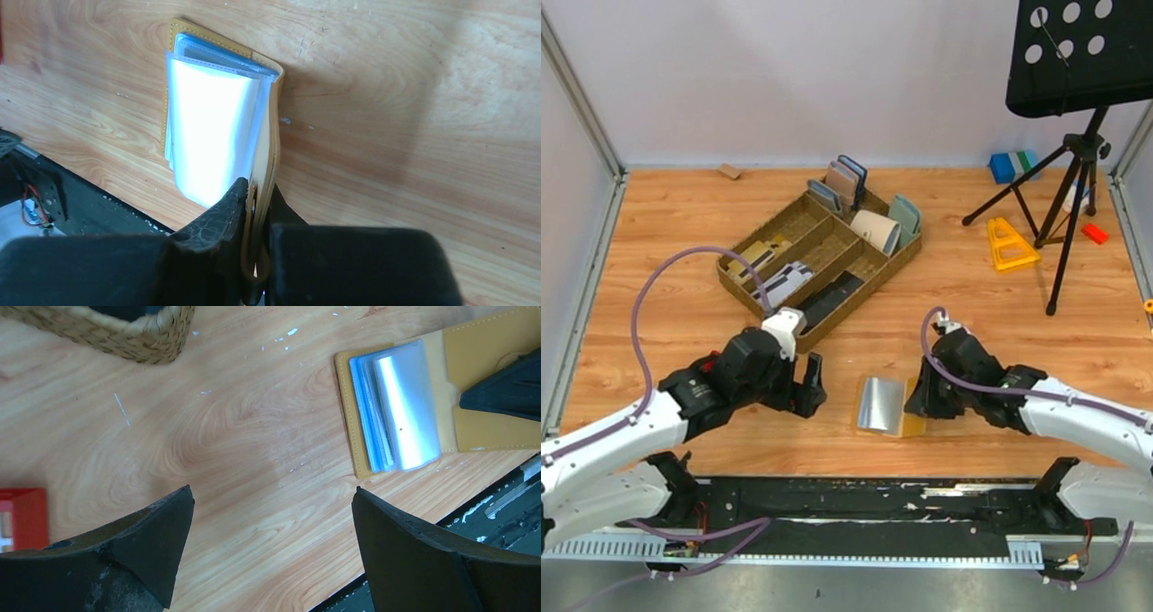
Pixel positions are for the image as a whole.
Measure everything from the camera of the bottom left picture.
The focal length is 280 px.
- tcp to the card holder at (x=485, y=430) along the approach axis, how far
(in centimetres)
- 7.6 cm
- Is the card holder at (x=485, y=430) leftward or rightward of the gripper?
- right
